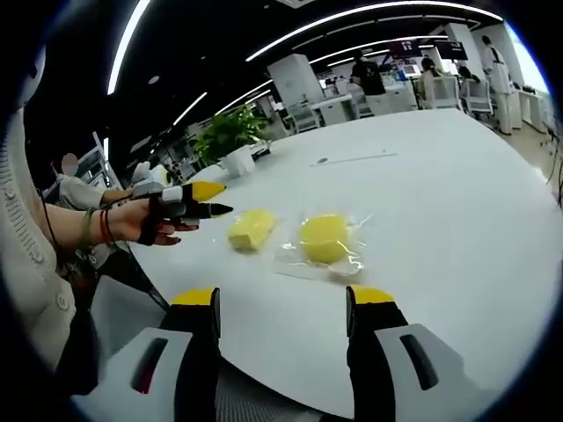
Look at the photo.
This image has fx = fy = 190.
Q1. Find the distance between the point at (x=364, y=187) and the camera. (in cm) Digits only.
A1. 38.6

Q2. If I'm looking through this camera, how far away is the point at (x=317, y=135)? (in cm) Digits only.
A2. 97.8

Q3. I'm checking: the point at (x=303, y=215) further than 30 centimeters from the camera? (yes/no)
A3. yes

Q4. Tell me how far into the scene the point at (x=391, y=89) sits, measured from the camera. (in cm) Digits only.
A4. 206.6

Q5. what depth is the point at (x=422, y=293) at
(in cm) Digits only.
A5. 15.6

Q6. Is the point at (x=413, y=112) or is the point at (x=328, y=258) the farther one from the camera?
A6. point at (x=413, y=112)

